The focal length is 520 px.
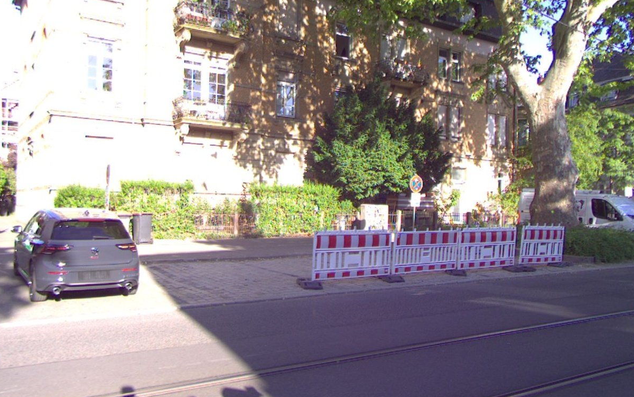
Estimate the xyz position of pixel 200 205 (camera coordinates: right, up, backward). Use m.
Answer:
(-4.54, -0.25, -19.84)

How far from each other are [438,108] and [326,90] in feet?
29.0

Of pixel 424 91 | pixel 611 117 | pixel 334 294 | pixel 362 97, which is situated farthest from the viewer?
pixel 611 117

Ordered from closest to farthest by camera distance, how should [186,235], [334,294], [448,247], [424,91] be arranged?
[334,294], [448,247], [186,235], [424,91]

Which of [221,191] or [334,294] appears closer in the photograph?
[334,294]

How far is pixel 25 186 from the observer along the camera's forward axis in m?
25.8

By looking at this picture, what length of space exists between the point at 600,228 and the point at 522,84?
17.4 feet

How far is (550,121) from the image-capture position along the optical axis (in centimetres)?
1894

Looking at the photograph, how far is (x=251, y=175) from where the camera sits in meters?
24.6

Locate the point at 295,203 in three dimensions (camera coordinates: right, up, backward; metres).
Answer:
(-0.97, -0.18, -22.19)

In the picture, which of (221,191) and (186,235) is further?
(221,191)

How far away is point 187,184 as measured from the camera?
62.7ft

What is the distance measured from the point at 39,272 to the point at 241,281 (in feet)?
12.8

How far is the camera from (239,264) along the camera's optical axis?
13168mm

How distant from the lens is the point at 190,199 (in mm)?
19460

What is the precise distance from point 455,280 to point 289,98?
16.6 metres

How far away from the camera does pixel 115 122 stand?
21.0 m

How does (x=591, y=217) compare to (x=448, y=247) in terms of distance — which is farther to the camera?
(x=591, y=217)

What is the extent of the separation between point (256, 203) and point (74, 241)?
13.3 meters

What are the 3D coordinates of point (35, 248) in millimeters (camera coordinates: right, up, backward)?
(-4519, -776, -7989)

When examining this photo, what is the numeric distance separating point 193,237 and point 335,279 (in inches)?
373

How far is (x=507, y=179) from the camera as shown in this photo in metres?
36.8

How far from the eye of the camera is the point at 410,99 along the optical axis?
85.2 ft
